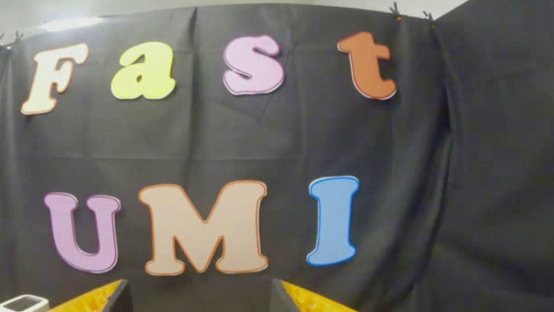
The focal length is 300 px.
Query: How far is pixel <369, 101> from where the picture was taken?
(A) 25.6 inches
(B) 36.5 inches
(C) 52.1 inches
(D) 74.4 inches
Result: B
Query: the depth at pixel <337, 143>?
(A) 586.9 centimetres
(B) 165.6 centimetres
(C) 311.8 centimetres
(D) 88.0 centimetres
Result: D
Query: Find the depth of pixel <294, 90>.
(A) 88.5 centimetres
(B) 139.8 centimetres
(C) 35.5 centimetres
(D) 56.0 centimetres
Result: A
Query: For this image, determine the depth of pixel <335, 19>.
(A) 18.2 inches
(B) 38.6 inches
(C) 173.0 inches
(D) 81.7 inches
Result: B
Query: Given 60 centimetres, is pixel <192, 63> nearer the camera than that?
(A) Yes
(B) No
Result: B
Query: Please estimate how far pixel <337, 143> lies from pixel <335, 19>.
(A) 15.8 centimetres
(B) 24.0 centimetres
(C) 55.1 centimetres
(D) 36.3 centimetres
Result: C
